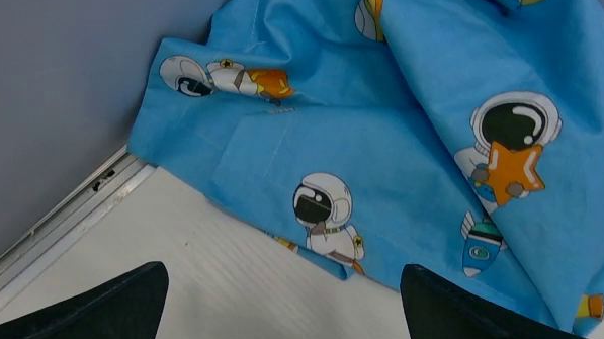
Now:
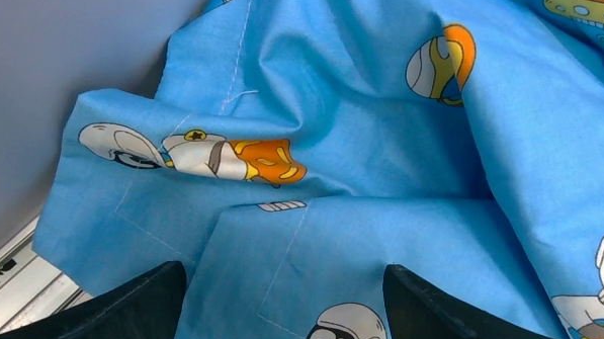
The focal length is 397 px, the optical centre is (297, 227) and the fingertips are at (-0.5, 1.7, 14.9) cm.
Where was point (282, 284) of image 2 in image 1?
[280, 158]
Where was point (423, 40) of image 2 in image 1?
out of view
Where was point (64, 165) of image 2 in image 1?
[148, 94]
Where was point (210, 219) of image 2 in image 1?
[235, 122]
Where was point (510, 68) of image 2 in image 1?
[406, 7]
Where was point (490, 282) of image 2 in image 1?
[420, 157]
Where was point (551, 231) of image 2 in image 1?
[440, 105]
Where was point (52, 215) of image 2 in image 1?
[138, 128]
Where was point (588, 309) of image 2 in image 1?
[471, 157]
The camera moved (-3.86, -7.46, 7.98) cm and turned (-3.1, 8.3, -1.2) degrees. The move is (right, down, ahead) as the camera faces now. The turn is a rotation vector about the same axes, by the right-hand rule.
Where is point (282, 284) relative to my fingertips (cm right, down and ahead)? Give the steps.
Match in image 1: (280, 158)
Lens distortion: small
Corrected for the turn = (280, 158) rotated by (3.1, -8.3, 1.2) degrees = (223, 133)
Shift in y = 133 - 284 = -151 px
Pixels from centre = 133 - 227 = -94 px
Depth = (focal length * move down - pixels from centre * move ahead) / shift = (397 * (-7.46) - (-94) * 7.98) / (-151) = (-2961.62 - (-750.12)) / (-151) = -2211.5 / (-151) = 14.6 cm
Right of the camera = (x - centre x) * depth / focal length = (282 - 297) * 14.6 / 397 = -0.6 cm
Down from the camera = (y - centre y) * depth / focal length = (284 - 227) * 14.6 / 397 = 2.1 cm
Offset = (right, down, depth) - fingertips = (-0.6, 2.1, 14.6) - (-0.5, 1.7, 14.9) = (-0.1, 0.4, -0.3) cm
Is that point where the fingertips would close? yes
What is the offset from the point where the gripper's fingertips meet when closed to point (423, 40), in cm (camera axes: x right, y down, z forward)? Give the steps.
Match in image 1: out of view, so can't triangulate
Depth by eye: about 13.9 cm
Right of the camera = (x - centre x) * depth / focal length = (423 - 297) * 13.9 / 397 = 4.4 cm
Down from the camera = (y - centre y) * depth / focal length = (40 - 227) * 13.9 / 397 = -6.5 cm
Offset = (right, down, depth) - fingertips = (4.4, -6.5, 13.9) - (-0.5, 1.7, 14.9) = (4.9, -8.2, -1.0) cm
Is that point where the fingertips would close? no
